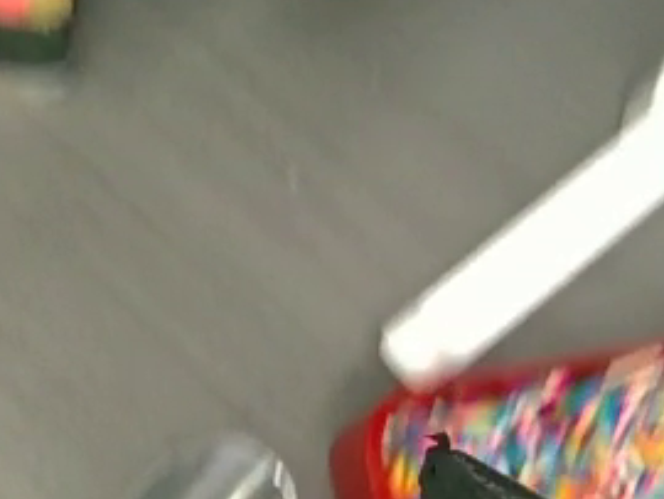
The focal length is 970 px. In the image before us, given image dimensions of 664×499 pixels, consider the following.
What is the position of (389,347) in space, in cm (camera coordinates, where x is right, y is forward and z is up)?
(2.1, 37.7, -3.8)

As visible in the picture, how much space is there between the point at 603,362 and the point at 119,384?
0.181 meters

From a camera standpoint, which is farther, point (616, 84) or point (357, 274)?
point (616, 84)

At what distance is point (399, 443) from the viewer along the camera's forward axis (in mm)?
357

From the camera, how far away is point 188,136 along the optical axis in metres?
0.412

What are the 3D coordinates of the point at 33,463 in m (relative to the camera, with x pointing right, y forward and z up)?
(-0.112, 0.347, -0.081)

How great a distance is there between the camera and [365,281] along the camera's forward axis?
16.06 inches

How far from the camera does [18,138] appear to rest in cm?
39.2

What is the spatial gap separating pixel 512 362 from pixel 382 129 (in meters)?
0.115

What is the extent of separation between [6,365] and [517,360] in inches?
8.21

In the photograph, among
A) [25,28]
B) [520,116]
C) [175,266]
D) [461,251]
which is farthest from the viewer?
[520,116]

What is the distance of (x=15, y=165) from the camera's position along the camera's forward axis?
38.8 centimetres

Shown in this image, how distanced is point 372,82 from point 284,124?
0.046m

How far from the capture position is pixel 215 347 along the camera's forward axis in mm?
382

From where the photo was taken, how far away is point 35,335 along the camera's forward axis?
0.365 m

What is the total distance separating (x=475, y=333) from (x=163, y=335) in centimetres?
12.2

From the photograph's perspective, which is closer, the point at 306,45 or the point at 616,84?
the point at 306,45

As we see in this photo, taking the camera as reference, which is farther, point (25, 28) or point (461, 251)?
point (461, 251)

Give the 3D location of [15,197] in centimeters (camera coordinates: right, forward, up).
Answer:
(-12.9, 38.3, 2.2)

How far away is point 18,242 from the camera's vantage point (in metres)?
0.376

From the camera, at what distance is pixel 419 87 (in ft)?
1.472

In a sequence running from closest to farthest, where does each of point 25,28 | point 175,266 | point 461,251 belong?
point 25,28
point 175,266
point 461,251

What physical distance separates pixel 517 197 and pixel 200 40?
0.154m
